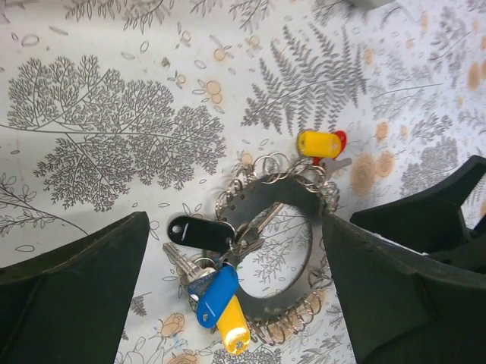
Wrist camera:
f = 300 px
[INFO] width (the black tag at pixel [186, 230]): 2.1 cm.
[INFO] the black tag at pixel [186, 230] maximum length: 5.0 cm.
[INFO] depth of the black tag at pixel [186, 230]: 21.0 cm.
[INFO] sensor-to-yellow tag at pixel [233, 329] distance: 22.0 cm.
